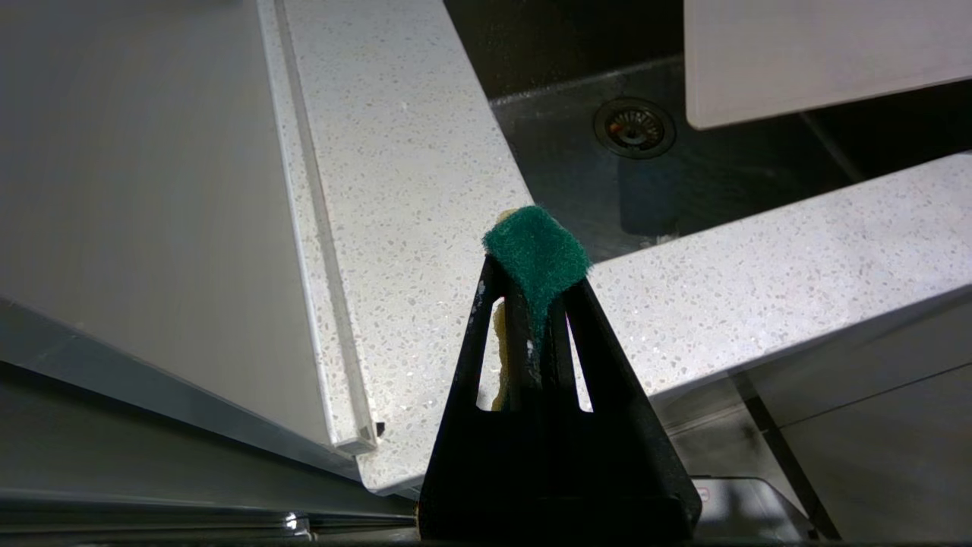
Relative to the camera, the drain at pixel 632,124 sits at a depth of 71.8 centimetres.
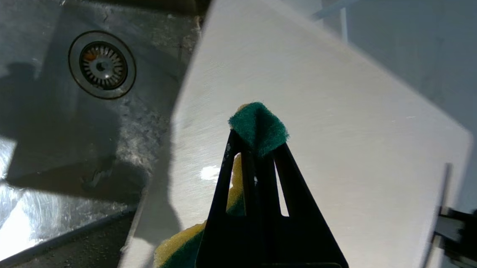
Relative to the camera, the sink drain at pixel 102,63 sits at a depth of 48.7 centimetres.
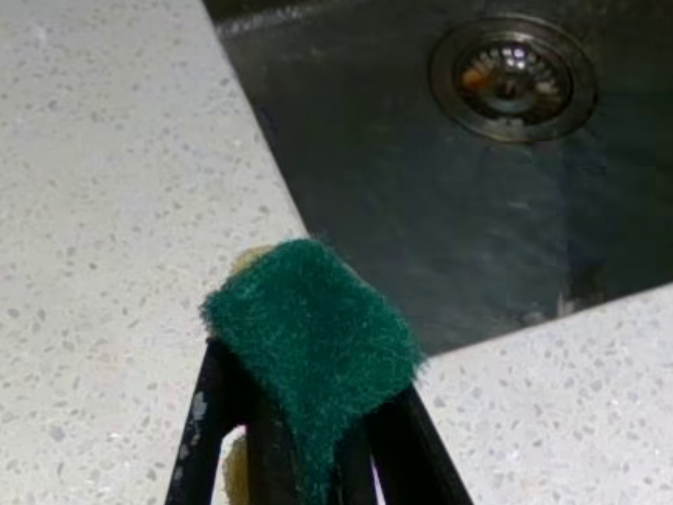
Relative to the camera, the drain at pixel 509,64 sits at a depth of 72.2 centimetres.
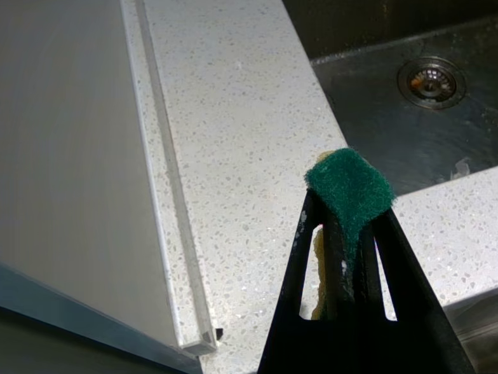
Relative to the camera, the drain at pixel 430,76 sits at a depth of 72.3 centimetres.
